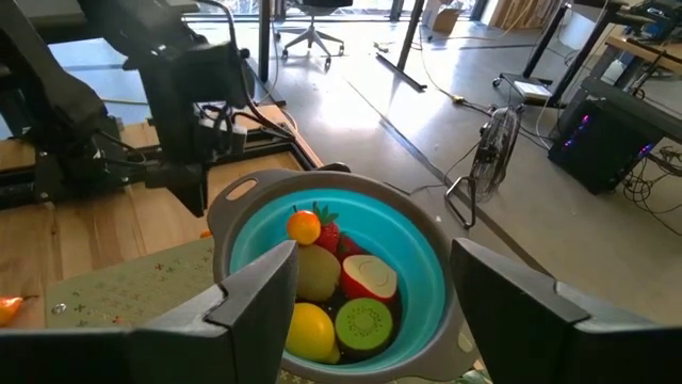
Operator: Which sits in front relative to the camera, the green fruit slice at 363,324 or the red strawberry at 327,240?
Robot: the green fruit slice
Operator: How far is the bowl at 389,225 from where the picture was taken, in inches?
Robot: about 13.9 in
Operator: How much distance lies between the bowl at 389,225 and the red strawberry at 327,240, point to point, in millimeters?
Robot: about 68 mm
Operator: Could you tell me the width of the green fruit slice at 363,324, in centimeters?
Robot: about 4.5 cm
